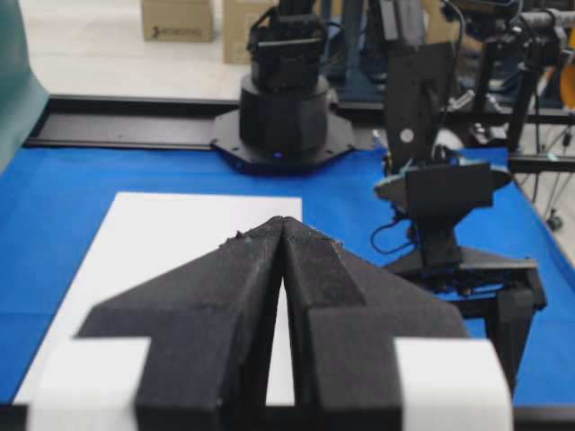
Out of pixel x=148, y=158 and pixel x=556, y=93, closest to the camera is pixel x=148, y=158.
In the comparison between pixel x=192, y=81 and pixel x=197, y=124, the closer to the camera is pixel x=197, y=124.
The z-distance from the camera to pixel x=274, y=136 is 75.4 centimetres.
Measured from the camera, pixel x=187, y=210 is 66.8 centimetres away.
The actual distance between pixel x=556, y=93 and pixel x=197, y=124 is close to 201.2 centimetres.
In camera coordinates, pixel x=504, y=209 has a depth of 69.2 centimetres.
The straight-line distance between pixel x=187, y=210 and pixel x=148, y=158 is 14.5 centimetres.
